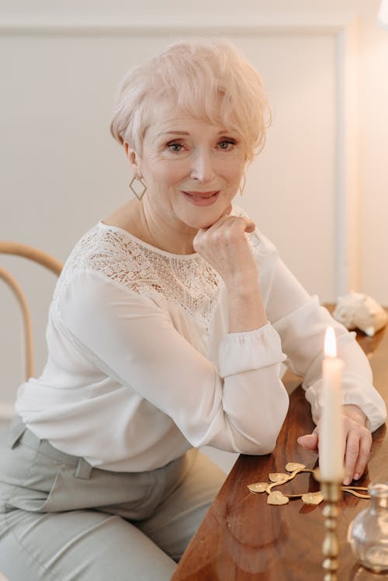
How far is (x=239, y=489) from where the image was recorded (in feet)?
3.80

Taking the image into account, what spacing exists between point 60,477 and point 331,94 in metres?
1.60

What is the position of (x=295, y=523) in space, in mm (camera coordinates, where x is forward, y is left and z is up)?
(1045, -126, -291)

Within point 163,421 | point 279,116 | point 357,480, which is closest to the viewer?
point 357,480

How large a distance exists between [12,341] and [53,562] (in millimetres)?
1702

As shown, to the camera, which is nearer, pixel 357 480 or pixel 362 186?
pixel 357 480

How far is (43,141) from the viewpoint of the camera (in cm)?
278

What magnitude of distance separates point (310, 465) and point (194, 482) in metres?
0.49

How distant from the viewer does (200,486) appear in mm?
1672

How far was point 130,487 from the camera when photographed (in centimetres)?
150

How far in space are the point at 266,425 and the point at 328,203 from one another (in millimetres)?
1528

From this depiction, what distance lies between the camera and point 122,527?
1406 millimetres

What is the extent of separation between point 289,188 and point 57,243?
803 mm

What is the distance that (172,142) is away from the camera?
139cm

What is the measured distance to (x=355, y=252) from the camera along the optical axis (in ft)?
8.85

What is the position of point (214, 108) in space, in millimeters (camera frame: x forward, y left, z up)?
(1367, -34, 296)

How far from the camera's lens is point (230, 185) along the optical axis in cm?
146

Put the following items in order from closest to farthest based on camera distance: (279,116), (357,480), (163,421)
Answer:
(357,480) → (163,421) → (279,116)

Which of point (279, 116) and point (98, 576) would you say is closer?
point (98, 576)

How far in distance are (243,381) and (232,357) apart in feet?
0.13

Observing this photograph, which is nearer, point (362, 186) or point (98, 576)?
point (98, 576)

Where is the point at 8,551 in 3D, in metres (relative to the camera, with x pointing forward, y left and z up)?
(1.39, 0.31, -0.43)

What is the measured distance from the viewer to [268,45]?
260cm
